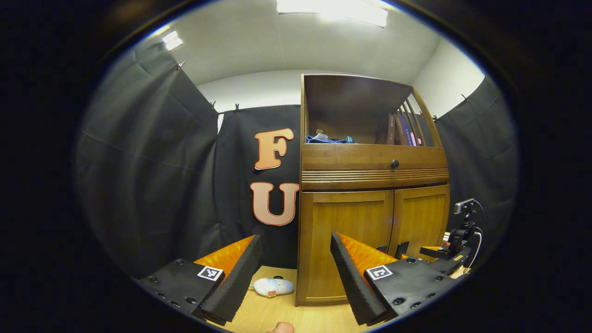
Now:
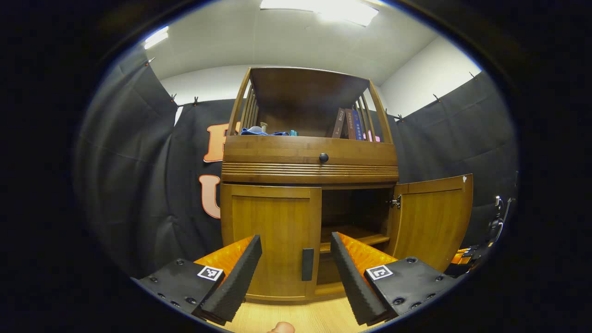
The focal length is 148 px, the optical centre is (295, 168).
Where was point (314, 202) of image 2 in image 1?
[387, 205]
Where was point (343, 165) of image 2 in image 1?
[408, 169]
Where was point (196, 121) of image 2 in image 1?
[241, 129]
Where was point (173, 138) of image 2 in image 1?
[218, 146]
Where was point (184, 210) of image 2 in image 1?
[232, 217]
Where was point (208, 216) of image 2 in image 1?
[260, 223]
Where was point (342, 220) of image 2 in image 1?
hidden
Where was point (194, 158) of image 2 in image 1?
[243, 166]
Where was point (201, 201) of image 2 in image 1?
[252, 208]
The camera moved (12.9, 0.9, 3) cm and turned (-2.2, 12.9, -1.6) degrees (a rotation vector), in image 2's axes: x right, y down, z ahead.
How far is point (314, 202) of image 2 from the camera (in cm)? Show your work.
Same point in image 1: (387, 205)
Lens distortion: too large to triangulate
Depth by eye ≈ 39.9 cm
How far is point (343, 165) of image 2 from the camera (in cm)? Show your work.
Same point in image 1: (408, 169)
Lens distortion: too large to triangulate
Depth by eye ≈ 40.4 cm
